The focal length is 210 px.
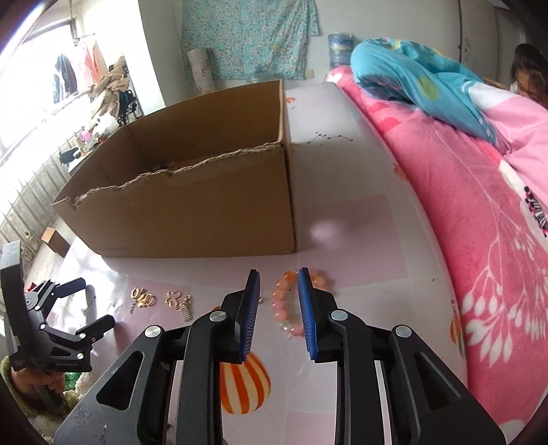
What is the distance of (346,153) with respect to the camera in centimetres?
27.4

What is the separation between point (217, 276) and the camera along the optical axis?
19.3 centimetres

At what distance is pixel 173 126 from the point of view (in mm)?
298

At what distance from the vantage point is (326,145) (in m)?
0.298

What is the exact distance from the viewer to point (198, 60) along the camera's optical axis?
1419mm

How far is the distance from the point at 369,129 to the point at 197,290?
13.89 inches

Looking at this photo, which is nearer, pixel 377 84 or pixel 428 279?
pixel 428 279

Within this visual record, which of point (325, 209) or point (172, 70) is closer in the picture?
point (325, 209)

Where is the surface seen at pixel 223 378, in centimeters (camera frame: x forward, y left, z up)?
(12.9, 4.4, -12.0)

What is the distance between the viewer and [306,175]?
263 mm

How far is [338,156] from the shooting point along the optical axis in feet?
0.899

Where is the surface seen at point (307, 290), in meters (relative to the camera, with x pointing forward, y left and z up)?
(0.098, -0.013, -0.032)

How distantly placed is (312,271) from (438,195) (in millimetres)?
174

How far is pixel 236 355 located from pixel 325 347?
0.107 ft

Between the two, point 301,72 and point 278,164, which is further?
point 301,72

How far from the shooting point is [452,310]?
0.396 feet

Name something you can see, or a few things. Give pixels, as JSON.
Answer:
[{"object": "pink blanket", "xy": [462, 223]}, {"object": "bead bracelet", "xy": [282, 306]}]

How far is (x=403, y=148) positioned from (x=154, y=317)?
0.391 meters
